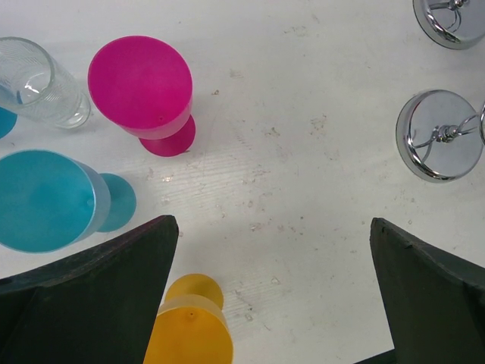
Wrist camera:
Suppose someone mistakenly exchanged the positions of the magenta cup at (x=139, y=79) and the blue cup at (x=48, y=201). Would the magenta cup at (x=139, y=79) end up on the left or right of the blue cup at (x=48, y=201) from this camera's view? left
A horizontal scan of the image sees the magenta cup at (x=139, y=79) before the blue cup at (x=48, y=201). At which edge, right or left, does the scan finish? left
